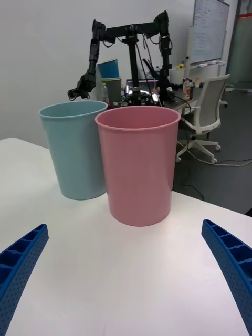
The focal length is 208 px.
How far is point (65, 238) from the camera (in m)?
0.426
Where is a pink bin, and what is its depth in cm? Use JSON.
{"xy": [139, 162], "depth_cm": 36.4}
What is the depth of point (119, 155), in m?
0.369
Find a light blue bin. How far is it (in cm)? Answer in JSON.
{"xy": [73, 149], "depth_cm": 46.4}
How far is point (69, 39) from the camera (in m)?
1.696
